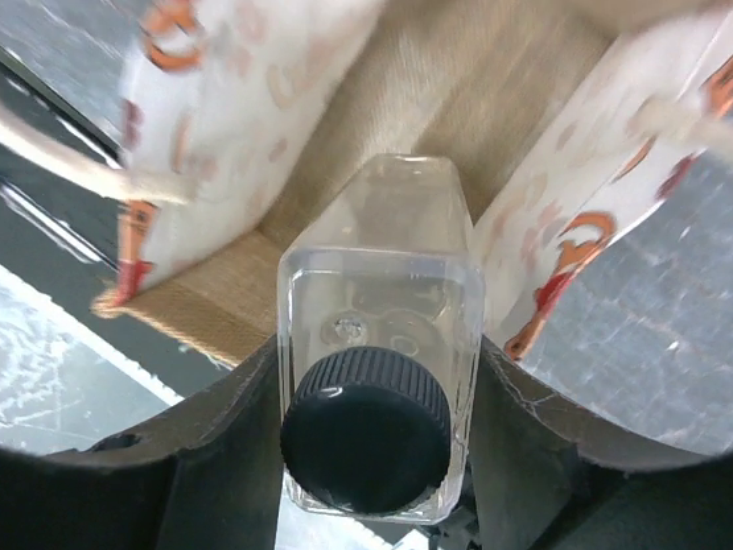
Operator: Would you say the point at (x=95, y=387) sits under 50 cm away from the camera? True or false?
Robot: True
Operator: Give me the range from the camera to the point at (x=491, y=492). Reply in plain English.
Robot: It's roughly 10.9 cm from the lens.
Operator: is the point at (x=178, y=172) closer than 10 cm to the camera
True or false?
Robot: False
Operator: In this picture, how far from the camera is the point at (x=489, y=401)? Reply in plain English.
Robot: It's roughly 11.1 cm from the lens.
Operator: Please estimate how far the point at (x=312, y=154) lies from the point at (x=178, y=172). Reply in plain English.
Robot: Estimated: 12.6 cm.
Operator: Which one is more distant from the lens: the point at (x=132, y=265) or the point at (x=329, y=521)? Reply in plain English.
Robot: Probably the point at (x=329, y=521).
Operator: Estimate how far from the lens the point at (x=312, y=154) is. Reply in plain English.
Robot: I'd estimate 31.7 cm.
